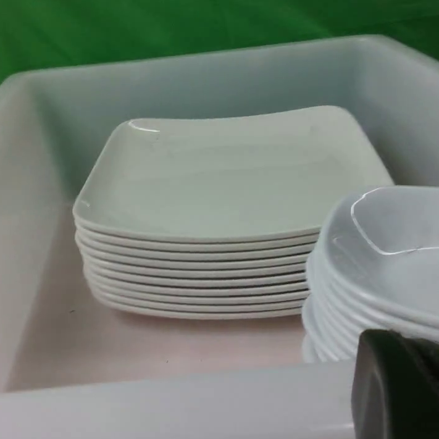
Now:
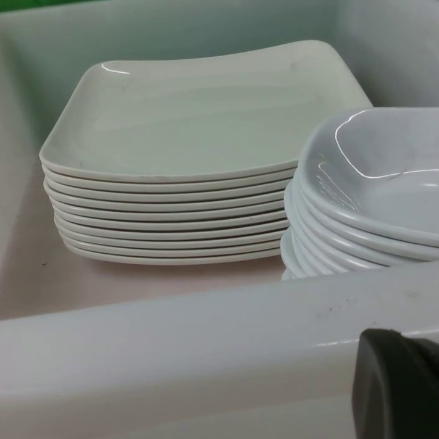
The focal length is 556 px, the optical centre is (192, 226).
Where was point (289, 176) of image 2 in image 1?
[310, 243]
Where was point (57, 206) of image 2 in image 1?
[87, 259]
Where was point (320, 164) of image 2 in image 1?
[339, 238]
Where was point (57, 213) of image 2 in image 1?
[86, 266]
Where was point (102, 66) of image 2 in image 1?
[131, 124]
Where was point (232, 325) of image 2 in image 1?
[267, 408]
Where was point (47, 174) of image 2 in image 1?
[79, 229]
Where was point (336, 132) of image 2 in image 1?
[353, 207]
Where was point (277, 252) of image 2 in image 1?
[298, 312]
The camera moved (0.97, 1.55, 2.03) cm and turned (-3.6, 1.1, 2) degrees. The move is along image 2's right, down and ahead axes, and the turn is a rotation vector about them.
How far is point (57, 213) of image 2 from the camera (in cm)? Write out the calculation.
Match in image 1: (86, 266)
Lens distortion: small
Corrected for the turn = (86, 266) rotated by (3.6, -1.1, -2) degrees = (76, 235)
Parallax in y = 235 - 213 = 22 px
Pixels from centre = 235 - 226 = 9 px
Depth = (focal length * move down - pixels from centre * move ahead) / parallax = (556 * 1.55 - 9 * 2.03) / 22 = (861.8 - 18.27) / 22 = 843.53 / 22 = 38.3 cm
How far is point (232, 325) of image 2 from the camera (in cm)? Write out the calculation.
Match in image 1: (267, 408)
Lens distortion: small
Corrected for the turn = (267, 408) rotated by (3.6, -1.1, -2) degrees = (260, 367)
Parallax in y = 367 - 325 = 42 px
Pixels from centre = 367 - 226 = 141 px
Depth = (focal length * move down - pixels from centre * move ahead) / parallax = (556 * 1.55 - 141 * 2.03) / 42 = (861.8 - 286.23) / 42 = 575.57 / 42 = 13.7 cm
